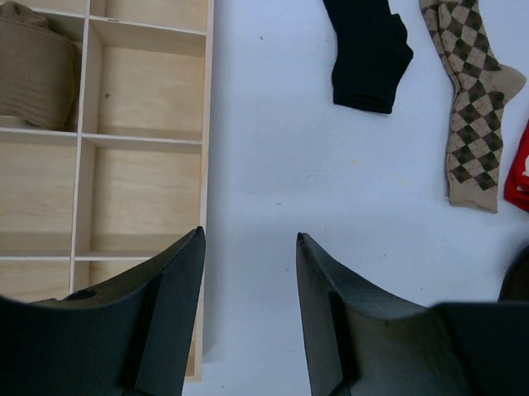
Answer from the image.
How much left-right adjustment before the fingers are lined up with the brown sock at (489,84)? Tell me briefly.
It's 11.7 inches right.
tcp to the brown sock at (489,84) along the approach axis, how far
Tell me briefly.
12.0 inches or so.
